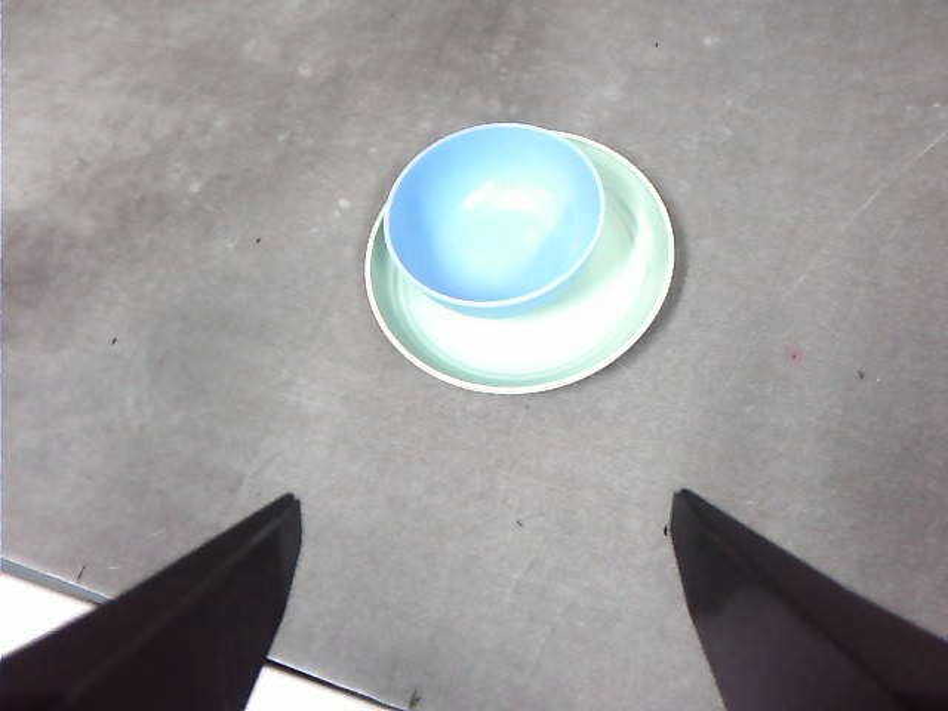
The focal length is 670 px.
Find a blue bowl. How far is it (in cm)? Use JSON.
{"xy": [495, 211], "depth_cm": 47.7}
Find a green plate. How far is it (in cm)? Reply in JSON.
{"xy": [548, 347], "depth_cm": 42.3}
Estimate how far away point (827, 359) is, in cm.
40.2
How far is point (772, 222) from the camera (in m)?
0.45
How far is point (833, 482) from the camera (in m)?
0.37
